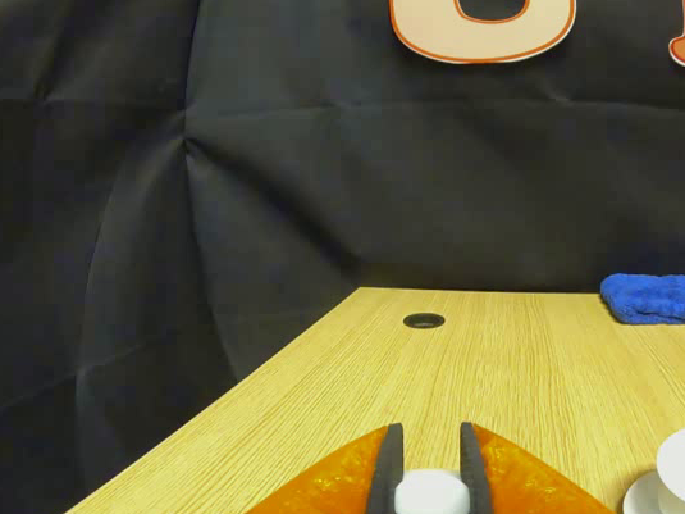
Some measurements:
Operator: Give an estimate of the distance between the surface at x=400, y=165 and the surface at x=159, y=74. (Unit: mm) A rough figure will do.
Robot: 415 millimeters
Operator: Could you estimate how far the surface at x=441, y=189 is from the camera? (Unit: mm) A rough figure will do.
Robot: 595 millimeters
Operator: Can you measure the surface at x=479, y=4 to the surface at x=441, y=189? (Unit: mm) A rough figure will do.
Robot: 334 millimeters
Operator: Measure the straight-line distance from the surface at x=443, y=7 to the surface at x=494, y=268. (Unit: mm) A rough figure will do.
Robot: 474 millimeters
Operator: What's the depth to the surface at x=443, y=7? (Unit: mm) A rough figure will do.
Robot: 496 millimeters
Operator: Give the depth of the surface at x=479, y=4 relative to the camera. (Unit: mm) A rough figure will do.
Robot: 471 millimeters
Operator: Is the surface at x=494, y=268 more than 300 millimeters from where the picture was taken? Yes or no?
Robot: Yes
Operator: distance from camera to the surface at x=288, y=24? (Unit: mm) A rough figure will do.
Robot: 563 millimeters
